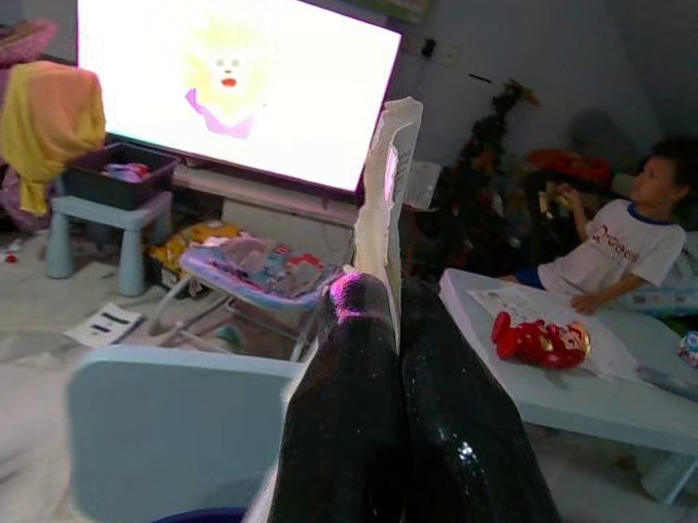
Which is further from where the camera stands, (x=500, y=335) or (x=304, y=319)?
(x=304, y=319)

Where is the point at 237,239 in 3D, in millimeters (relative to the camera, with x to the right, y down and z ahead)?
(-353, -58, 1373)

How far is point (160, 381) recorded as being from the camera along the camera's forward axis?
40.4cm

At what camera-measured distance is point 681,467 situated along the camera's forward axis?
1.231 m

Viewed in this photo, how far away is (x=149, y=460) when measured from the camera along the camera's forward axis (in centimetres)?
42.4

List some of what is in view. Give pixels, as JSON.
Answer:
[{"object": "flat white paper wrapper", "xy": [386, 174]}]

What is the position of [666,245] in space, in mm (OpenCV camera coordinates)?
(863, -33, 1210)

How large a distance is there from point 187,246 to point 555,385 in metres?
1.195

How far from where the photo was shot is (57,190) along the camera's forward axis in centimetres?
132.4

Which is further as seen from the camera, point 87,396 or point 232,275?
point 232,275

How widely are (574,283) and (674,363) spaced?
0.334 m

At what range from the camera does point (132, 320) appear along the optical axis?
4.351 feet

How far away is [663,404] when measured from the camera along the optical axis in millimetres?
909

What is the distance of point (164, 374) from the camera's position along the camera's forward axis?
403 mm

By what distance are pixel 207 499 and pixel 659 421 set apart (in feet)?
2.803

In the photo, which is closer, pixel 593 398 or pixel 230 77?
pixel 593 398

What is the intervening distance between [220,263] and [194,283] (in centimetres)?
27.0

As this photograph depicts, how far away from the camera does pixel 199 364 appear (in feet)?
1.342
